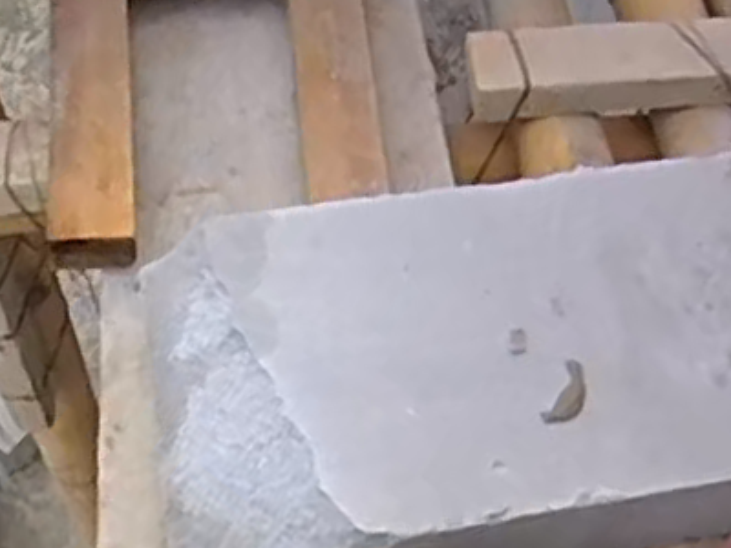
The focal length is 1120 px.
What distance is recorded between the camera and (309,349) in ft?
1.94

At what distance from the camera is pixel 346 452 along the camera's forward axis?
563mm

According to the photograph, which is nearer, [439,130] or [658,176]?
[658,176]

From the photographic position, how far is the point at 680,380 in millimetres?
594

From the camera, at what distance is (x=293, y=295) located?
60.8 centimetres

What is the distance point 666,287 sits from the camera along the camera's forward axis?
2.042 ft

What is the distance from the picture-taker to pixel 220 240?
630mm

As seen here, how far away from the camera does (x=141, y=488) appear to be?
0.66 metres

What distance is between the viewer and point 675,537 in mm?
640

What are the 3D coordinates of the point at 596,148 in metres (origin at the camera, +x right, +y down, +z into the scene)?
(0.167, -0.091, 0.808)

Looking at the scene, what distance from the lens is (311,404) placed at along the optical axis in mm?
577

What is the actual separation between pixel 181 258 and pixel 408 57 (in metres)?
0.31

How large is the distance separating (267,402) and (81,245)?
0.634ft

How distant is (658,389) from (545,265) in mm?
90

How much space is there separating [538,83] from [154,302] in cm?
31.7

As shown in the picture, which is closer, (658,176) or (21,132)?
(658,176)

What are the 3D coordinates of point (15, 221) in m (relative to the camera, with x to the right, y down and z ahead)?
(-0.267, -0.040, 0.859)

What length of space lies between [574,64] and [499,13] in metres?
0.14

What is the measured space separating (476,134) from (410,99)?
2.46 inches

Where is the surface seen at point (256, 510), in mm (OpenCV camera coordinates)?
(-56, 120, 586)
